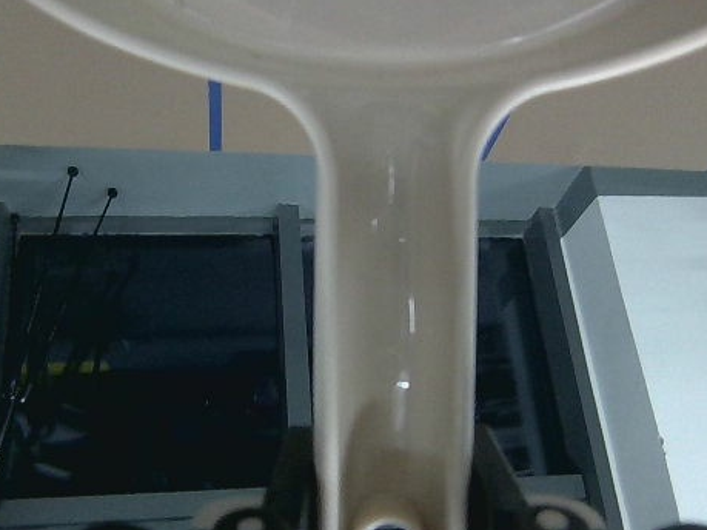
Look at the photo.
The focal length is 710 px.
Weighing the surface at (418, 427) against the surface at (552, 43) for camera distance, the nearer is the surface at (418, 427).
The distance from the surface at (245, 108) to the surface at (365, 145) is 397 mm.
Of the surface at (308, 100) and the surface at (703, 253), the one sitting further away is the surface at (703, 253).
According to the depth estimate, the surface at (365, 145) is 141 mm from the camera.
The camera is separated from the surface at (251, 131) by 542 mm.
